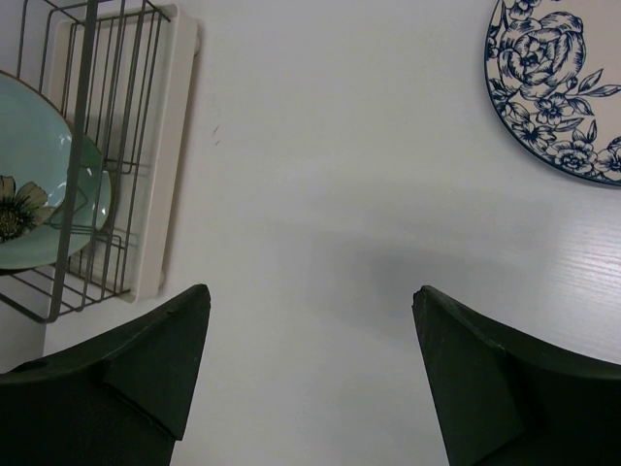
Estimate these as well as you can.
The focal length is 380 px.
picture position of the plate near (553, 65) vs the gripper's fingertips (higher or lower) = higher
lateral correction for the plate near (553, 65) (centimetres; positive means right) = 18.7
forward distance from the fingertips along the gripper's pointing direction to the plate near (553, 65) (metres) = 0.209
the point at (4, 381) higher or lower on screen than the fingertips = lower
